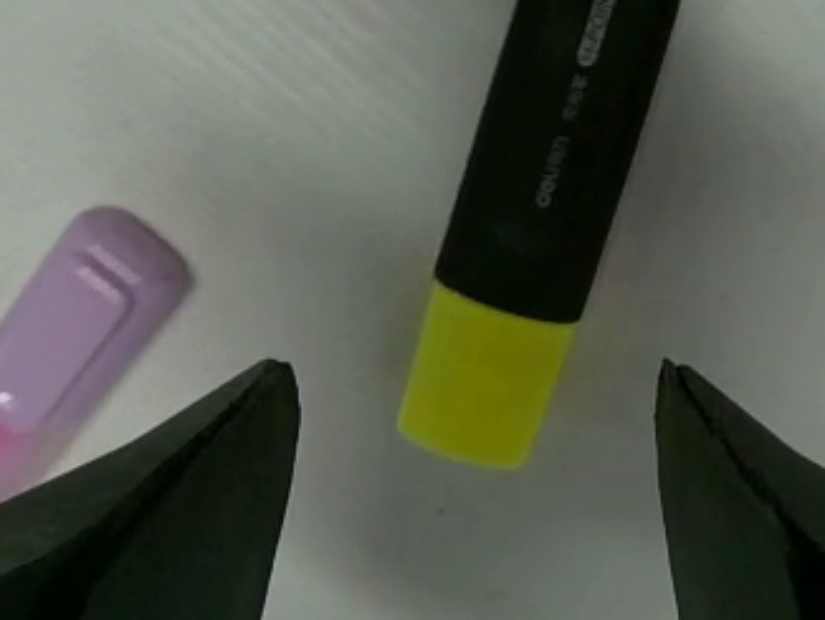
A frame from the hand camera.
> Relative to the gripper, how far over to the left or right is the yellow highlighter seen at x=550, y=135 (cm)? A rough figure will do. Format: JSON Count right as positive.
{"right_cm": 1}
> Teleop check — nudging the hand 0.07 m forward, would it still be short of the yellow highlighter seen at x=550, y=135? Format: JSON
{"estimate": false}
